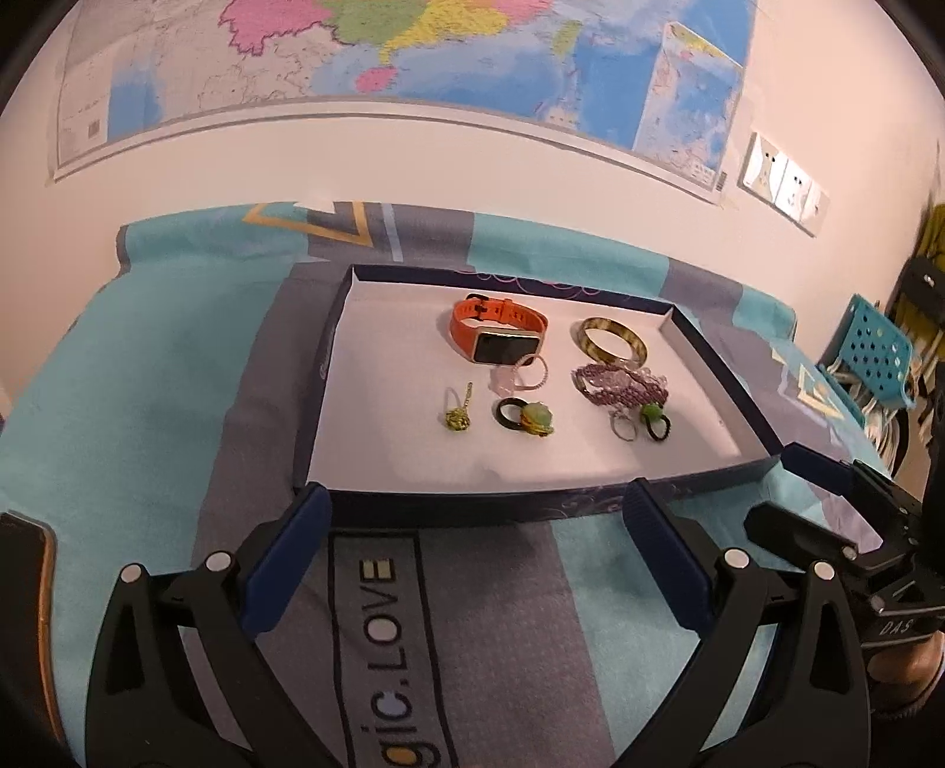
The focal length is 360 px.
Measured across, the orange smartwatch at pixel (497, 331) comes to 2.5 in.
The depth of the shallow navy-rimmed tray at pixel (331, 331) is 7.8 in.
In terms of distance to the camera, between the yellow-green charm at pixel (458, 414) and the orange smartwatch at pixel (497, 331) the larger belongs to the orange smartwatch.
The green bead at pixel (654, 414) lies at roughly 8.5 in from the camera.
